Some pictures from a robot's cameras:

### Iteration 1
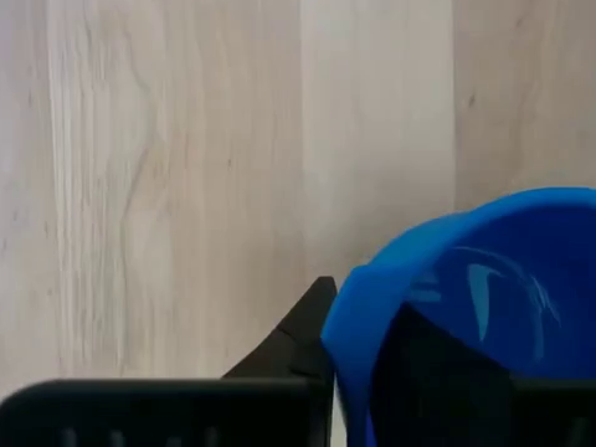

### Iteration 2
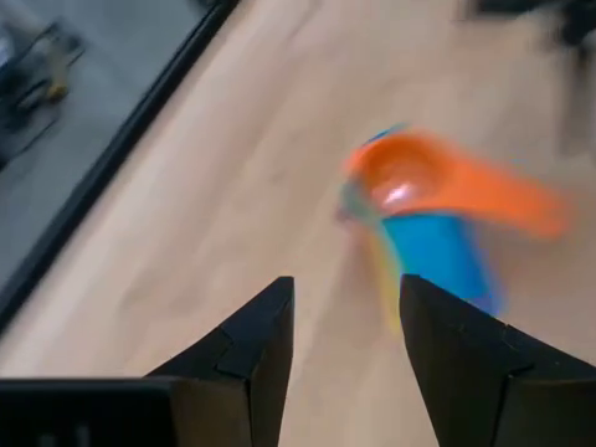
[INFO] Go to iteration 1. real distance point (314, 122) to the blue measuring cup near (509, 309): 8 centimetres.
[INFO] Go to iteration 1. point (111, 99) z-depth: 11 centimetres.
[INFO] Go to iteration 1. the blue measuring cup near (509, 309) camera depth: 12 centimetres.
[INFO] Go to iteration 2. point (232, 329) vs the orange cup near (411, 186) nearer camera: Point (232, 329).
